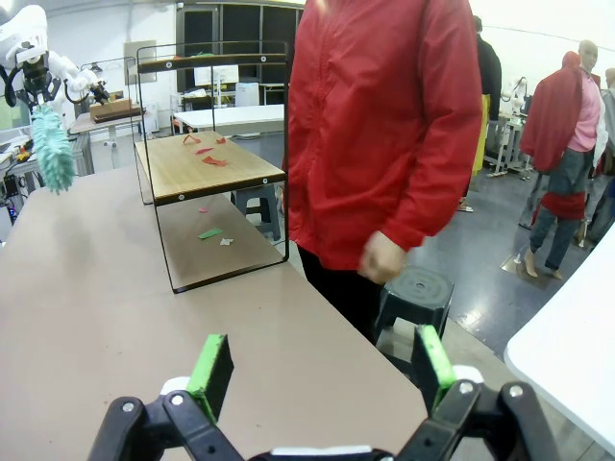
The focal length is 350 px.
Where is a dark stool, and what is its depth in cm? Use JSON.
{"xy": [417, 298], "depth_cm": 121.9}
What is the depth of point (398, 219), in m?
0.547
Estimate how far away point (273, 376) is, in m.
0.391
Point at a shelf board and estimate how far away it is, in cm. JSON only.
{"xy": [197, 259], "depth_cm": 60.6}
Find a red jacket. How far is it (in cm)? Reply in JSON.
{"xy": [387, 108], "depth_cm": 52.7}
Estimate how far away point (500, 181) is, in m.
3.820
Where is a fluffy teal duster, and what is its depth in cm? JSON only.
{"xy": [52, 146], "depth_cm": 50.2}
